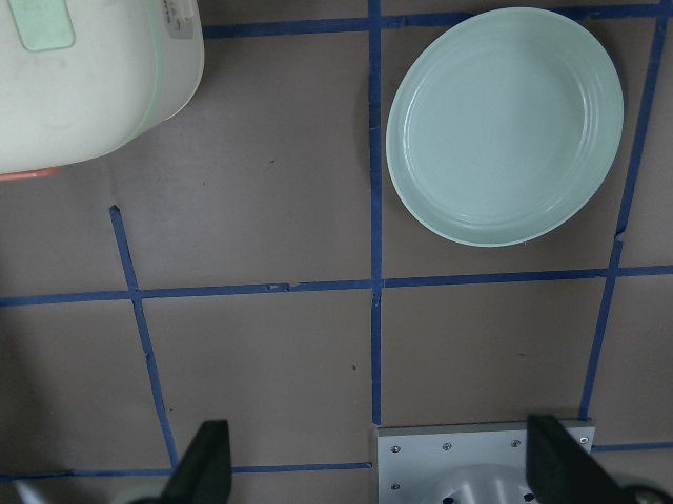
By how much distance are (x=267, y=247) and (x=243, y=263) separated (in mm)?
30

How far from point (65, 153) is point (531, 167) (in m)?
0.367

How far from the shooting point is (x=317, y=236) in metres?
0.473

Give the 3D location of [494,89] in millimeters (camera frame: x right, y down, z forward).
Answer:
(129, -135, 412)

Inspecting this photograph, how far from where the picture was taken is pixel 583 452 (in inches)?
4.84

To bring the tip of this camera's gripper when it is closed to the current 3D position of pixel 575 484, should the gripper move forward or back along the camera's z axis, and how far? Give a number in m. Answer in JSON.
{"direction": "back", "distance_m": 0.043}

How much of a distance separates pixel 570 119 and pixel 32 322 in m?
0.562

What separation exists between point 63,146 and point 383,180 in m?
0.269

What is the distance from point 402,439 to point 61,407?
0.393 meters

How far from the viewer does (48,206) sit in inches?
17.91

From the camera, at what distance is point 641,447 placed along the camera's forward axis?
0.591m

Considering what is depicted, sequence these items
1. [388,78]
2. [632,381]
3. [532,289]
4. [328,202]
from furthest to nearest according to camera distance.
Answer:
[632,381], [532,289], [328,202], [388,78]

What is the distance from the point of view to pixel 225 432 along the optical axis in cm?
14.2

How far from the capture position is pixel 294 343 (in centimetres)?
52.2

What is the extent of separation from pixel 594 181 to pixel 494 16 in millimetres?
171

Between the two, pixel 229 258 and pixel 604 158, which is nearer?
pixel 604 158

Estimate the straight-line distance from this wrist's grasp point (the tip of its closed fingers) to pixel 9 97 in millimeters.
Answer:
236

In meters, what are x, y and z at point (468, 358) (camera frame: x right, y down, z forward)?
(0.138, 0.121, 0.533)

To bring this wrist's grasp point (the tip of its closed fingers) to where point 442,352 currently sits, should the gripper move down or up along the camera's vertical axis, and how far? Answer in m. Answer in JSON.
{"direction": "down", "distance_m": 0.053}

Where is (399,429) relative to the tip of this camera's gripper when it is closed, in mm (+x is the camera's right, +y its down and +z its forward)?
(55, 153, 411)

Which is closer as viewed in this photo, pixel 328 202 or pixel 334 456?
pixel 328 202

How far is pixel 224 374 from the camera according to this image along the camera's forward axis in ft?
1.761

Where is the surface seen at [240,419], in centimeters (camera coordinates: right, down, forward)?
(-11.9, 19.8, 56.3)

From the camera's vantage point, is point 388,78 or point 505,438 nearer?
point 388,78

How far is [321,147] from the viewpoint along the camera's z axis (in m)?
0.438

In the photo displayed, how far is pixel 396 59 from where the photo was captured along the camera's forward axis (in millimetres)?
409

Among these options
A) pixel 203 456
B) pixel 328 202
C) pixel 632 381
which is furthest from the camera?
pixel 632 381
